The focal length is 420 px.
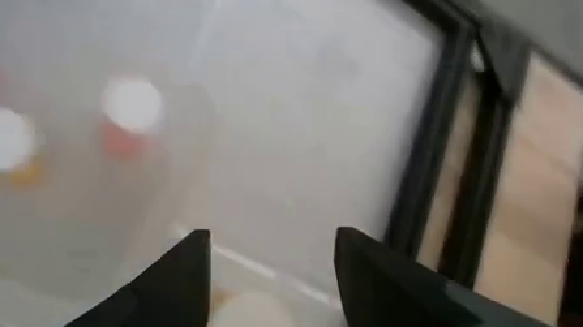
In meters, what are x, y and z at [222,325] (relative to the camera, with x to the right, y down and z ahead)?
(-0.031, 0.073, 0.188)

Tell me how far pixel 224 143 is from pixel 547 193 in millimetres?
276

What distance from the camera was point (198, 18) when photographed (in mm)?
284

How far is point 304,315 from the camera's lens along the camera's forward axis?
272 mm

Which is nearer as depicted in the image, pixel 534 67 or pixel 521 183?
pixel 521 183

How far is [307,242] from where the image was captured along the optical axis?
28.4 cm

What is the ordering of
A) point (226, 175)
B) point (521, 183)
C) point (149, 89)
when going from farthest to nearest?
point (521, 183) → point (226, 175) → point (149, 89)

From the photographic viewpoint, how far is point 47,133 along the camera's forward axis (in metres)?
0.228

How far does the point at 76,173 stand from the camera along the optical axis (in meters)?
0.231

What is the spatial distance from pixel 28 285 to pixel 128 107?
0.113 meters

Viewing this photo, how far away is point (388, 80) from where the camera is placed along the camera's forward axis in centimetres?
34.0

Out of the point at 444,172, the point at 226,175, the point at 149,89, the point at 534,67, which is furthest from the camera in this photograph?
the point at 534,67

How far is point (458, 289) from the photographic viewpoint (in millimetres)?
76

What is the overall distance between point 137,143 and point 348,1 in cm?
19.9

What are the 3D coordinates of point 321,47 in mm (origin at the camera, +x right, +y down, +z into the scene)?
(21, -85, 320)

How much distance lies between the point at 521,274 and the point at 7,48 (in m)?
0.389

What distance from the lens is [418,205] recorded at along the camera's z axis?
1.023 ft

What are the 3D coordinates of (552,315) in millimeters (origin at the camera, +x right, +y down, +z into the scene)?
(203, 120, 354)

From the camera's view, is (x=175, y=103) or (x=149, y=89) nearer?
(x=149, y=89)

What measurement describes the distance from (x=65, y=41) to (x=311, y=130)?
0.167 metres

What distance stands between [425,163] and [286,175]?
10.8cm

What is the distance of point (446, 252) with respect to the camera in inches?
12.69
